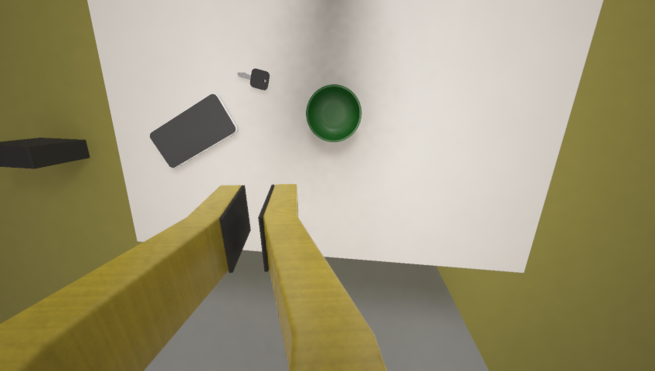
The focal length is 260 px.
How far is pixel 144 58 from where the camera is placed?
402 millimetres

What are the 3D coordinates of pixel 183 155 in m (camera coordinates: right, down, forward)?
(-0.238, -0.049, 0.433)

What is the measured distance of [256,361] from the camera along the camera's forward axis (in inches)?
21.85

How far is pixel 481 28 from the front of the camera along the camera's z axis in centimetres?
34.7

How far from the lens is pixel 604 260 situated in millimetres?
1342

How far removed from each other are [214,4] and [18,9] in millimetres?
1720

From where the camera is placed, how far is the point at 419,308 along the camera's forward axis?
2.340 ft

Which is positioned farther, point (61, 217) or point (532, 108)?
point (61, 217)

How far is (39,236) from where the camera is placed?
1.666 meters

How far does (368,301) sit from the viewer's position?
0.733m

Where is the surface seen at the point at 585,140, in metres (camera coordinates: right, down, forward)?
(1.166, -0.205, 1.188)

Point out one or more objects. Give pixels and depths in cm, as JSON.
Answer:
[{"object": "bowl", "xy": [334, 113], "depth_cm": 39.4}, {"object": "phone", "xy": [194, 131], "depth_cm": 41.9}, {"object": "key", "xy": [257, 78], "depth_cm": 39.1}]

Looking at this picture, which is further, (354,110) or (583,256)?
(583,256)

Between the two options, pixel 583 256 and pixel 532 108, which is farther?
pixel 583 256

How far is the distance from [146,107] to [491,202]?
1.877 ft

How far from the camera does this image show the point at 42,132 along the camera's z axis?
1.451m

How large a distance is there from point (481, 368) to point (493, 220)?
36.1cm

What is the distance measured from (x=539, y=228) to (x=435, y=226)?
1.272 metres
